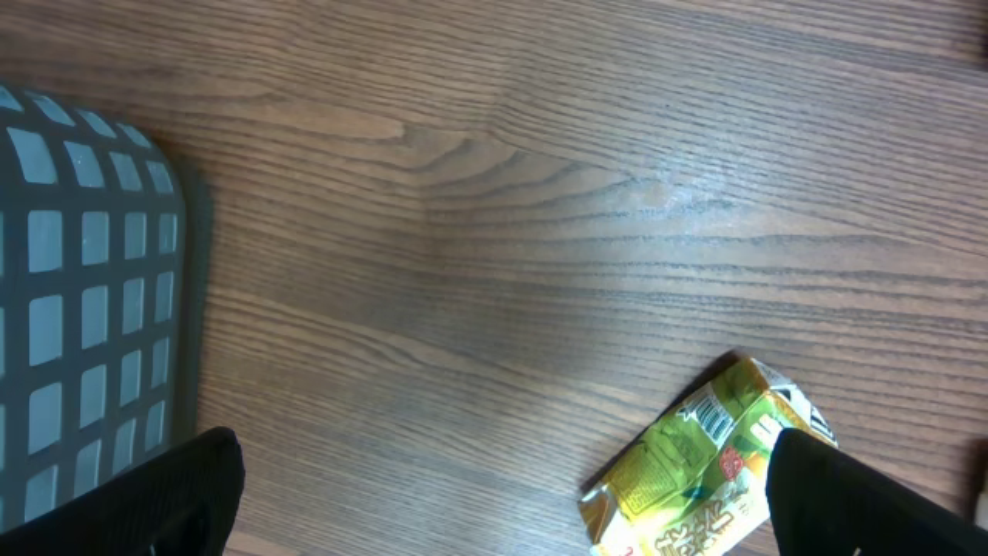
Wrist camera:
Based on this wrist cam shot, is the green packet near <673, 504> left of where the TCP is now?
nope

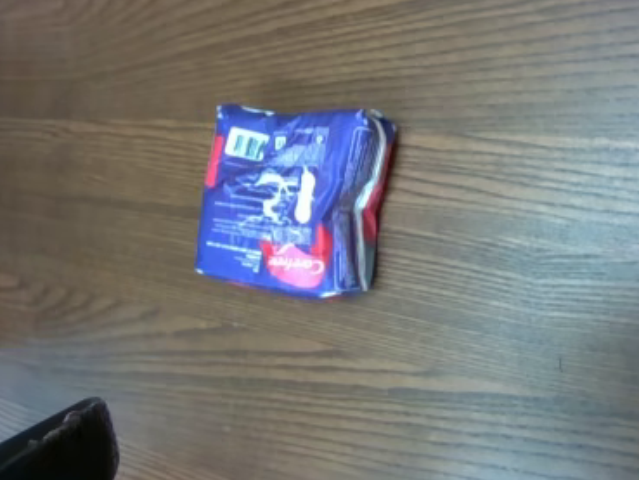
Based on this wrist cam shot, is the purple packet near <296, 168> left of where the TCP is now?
yep

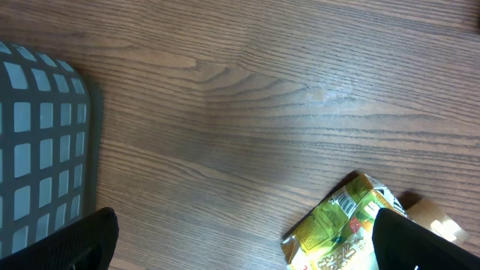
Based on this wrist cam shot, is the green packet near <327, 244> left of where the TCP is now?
nope

